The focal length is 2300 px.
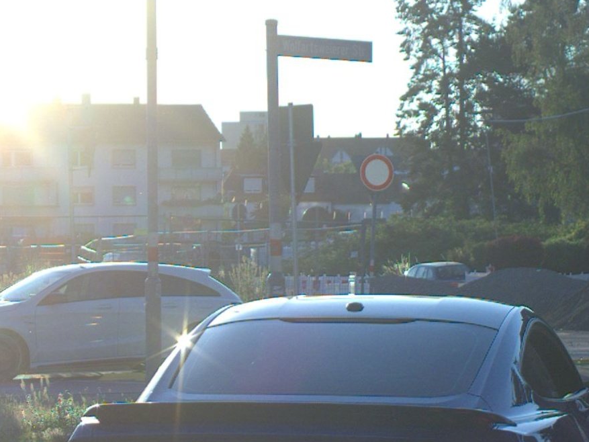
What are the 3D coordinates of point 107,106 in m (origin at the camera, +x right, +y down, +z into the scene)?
(-2.70, -1.64, 33.16)

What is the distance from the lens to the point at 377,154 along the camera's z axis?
37.4 metres

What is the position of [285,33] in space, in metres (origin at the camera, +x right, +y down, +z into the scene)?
(-0.08, -1.70, 21.08)

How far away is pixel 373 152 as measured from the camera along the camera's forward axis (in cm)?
3752

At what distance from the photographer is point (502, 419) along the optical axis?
25.4 ft

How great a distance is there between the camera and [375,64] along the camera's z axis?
21635 millimetres

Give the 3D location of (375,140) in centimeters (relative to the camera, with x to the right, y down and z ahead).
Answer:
(133, -132, 3781)

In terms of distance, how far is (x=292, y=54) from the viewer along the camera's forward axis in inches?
833

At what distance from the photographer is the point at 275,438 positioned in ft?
24.4

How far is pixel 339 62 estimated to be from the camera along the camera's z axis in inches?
845

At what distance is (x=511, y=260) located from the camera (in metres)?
73.5

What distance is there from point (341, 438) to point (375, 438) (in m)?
0.12

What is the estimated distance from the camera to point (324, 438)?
7488 millimetres

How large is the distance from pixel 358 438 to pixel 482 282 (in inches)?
2573
